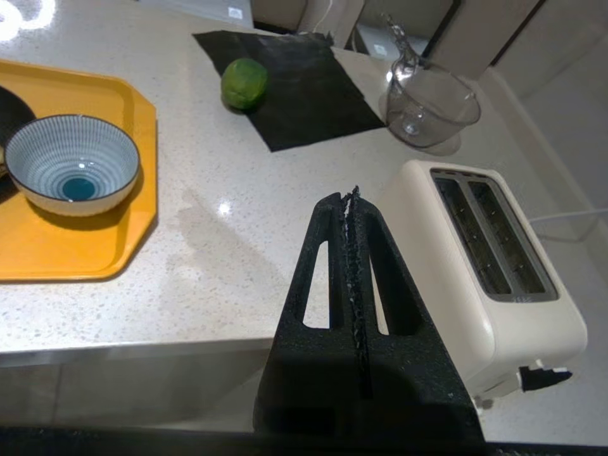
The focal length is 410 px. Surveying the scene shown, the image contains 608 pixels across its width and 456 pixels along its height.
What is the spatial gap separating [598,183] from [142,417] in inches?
45.88

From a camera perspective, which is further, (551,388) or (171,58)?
(171,58)

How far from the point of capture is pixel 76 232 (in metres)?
0.417

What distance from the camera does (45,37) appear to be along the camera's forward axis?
0.562 metres

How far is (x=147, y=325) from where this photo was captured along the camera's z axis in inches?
15.35

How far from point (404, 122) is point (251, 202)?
12.55 inches

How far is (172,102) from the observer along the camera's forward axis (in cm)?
57.5

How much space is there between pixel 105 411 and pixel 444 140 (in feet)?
3.406

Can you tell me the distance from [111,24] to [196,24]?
0.465ft

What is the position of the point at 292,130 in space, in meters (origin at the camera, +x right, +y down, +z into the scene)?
(-0.016, -0.150, 0.628)

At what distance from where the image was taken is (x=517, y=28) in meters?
0.908

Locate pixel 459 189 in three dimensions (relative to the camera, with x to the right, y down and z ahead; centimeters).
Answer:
(15.7, -3.9, 41.1)

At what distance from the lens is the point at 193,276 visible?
436mm

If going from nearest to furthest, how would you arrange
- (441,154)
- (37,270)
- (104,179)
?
(37,270)
(104,179)
(441,154)

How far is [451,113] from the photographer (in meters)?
0.737

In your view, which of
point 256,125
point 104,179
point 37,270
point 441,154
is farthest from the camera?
point 441,154

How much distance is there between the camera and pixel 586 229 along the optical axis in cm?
72.1

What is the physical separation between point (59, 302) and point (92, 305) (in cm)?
2.8

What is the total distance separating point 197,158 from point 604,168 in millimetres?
692

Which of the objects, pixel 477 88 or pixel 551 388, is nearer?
pixel 551 388

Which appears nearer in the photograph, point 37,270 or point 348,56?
point 37,270

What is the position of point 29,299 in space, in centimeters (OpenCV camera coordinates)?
(-24.7, 6.4, 36.7)

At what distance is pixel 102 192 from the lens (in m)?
0.442
